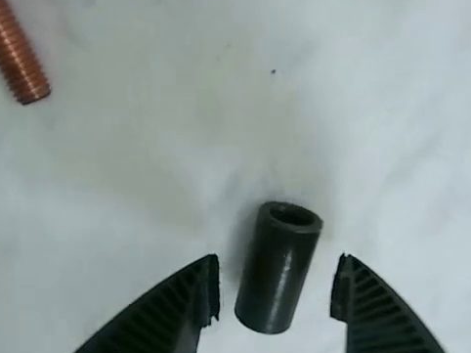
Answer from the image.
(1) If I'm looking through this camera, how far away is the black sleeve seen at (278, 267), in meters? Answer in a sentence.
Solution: Looking through the camera, the black sleeve seen at (278, 267) is about 0.13 meters away.
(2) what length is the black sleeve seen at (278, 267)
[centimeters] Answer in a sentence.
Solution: End to end, the black sleeve seen at (278, 267) spans about 4 centimeters.
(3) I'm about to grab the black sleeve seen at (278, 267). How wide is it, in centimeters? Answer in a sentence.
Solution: To fit around the black sleeve seen at (278, 267), the fingers should spread 2 centimeters.
